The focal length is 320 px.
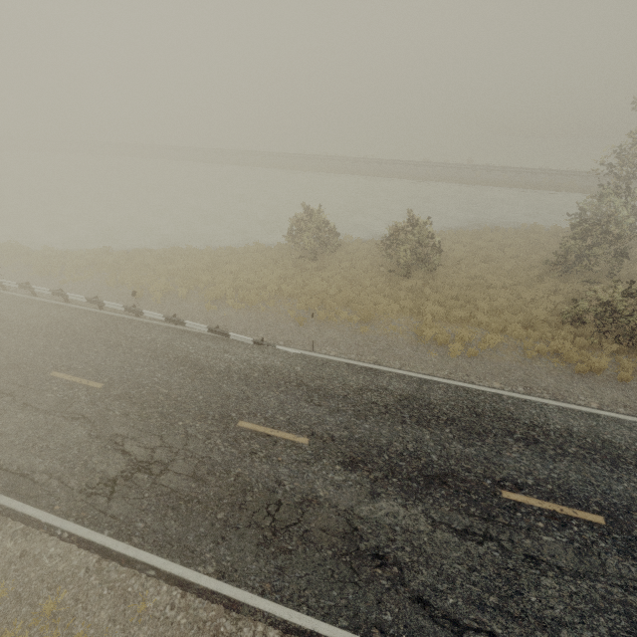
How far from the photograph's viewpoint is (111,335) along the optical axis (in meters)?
13.1

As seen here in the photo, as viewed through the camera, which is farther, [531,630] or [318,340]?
[318,340]

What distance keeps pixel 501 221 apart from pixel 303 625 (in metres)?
26.4

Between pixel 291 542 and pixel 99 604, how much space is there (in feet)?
13.4

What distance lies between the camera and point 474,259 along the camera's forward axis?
18109 millimetres

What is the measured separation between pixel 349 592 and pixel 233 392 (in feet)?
20.5

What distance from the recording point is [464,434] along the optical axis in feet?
30.9

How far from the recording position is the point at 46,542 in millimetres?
7492

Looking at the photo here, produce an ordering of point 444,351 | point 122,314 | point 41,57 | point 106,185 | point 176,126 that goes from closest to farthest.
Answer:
1. point 444,351
2. point 122,314
3. point 106,185
4. point 41,57
5. point 176,126

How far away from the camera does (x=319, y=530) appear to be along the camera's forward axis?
295 inches

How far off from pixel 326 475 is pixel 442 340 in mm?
7306

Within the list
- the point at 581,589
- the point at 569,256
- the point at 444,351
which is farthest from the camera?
the point at 569,256

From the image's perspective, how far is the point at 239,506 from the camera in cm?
792

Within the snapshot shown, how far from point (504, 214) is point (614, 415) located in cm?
1982

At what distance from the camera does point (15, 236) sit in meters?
22.9

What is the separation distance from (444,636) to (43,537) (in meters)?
9.13

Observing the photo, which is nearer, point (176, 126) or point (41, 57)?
point (41, 57)

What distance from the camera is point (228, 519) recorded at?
7.71m

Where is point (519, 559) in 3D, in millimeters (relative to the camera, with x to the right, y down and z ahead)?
(4408, 5305, 7000)

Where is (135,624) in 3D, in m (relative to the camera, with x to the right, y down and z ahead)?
(-3.68, 6.16, 6.41)

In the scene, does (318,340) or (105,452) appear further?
(318,340)
